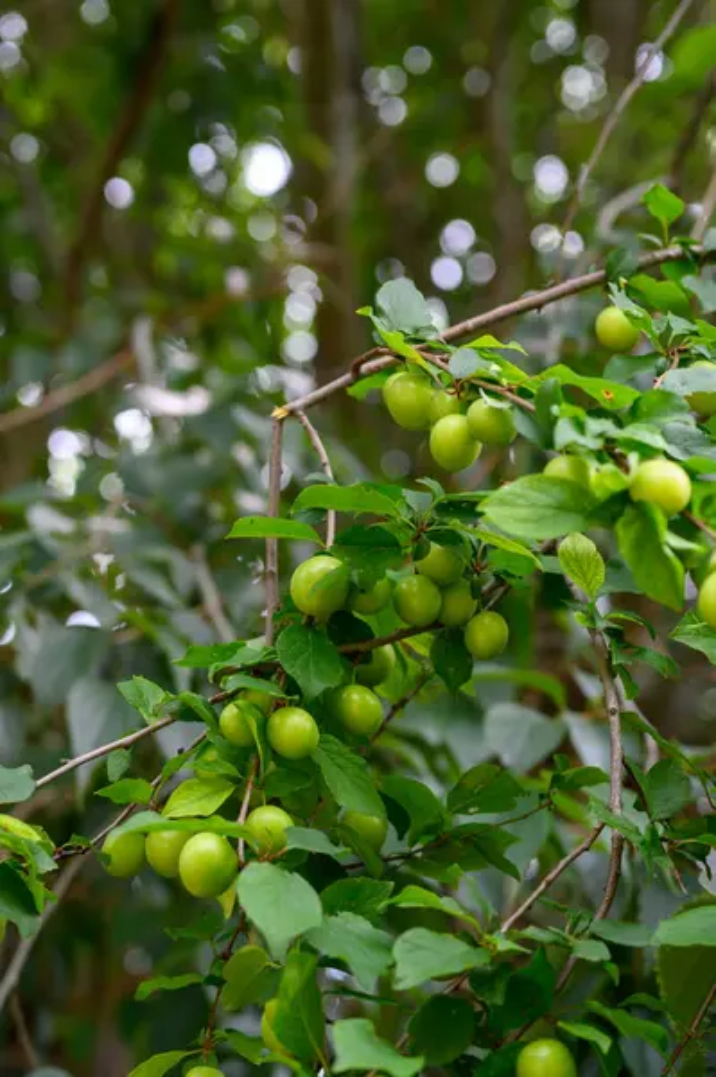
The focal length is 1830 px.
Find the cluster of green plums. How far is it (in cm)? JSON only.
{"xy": [447, 417], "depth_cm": 75.4}
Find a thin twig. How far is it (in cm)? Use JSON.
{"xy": [273, 514], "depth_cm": 83.8}
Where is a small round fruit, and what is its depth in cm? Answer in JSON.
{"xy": [207, 866], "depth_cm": 68.1}
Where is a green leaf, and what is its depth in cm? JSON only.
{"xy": [300, 1009], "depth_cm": 66.9}
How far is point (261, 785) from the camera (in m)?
0.73
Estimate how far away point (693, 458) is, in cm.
66.7
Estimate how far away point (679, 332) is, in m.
0.78
